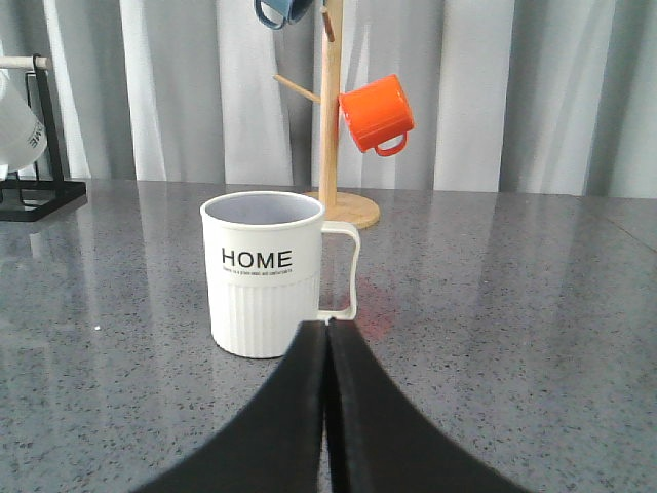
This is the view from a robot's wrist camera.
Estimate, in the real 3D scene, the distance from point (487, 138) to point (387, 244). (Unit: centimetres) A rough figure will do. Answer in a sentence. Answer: Between point (487, 138) and point (387, 244), the distance is 27 cm.
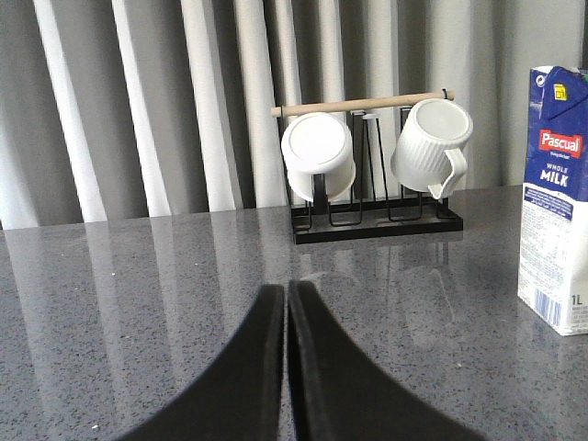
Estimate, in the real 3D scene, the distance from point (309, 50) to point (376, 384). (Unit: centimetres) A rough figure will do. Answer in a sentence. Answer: Between point (309, 50) and point (376, 384), the distance is 72 cm.
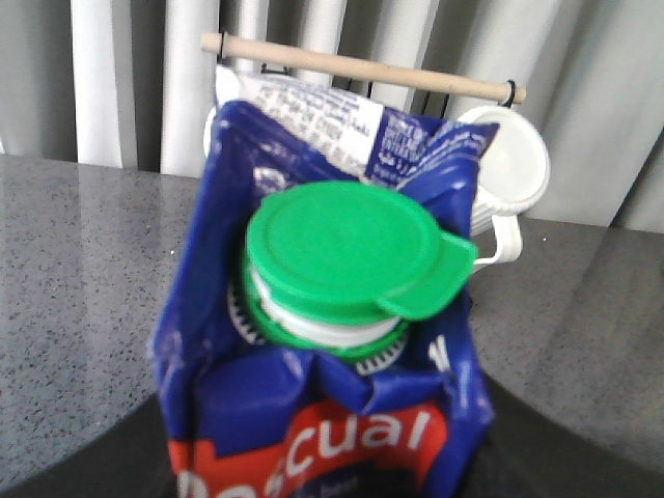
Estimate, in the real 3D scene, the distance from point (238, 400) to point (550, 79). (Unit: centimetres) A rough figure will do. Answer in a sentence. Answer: Between point (238, 400) and point (550, 79), the distance is 58 cm.
